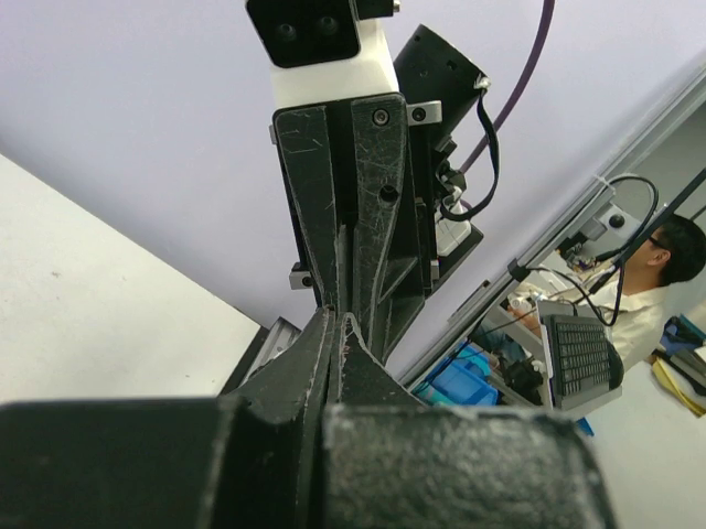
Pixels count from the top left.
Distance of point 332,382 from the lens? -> 8.6 cm
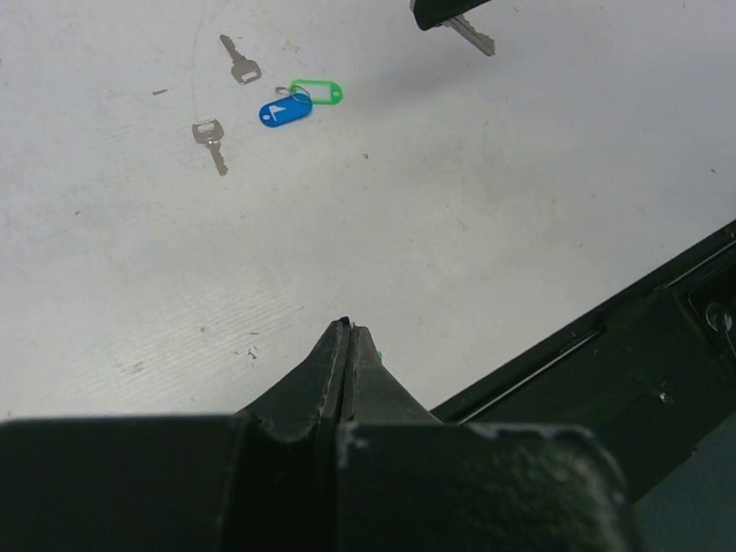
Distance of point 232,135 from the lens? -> 38.9 cm
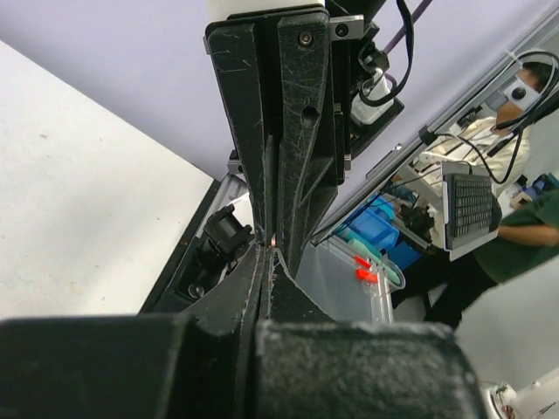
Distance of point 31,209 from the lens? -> 53.8 cm
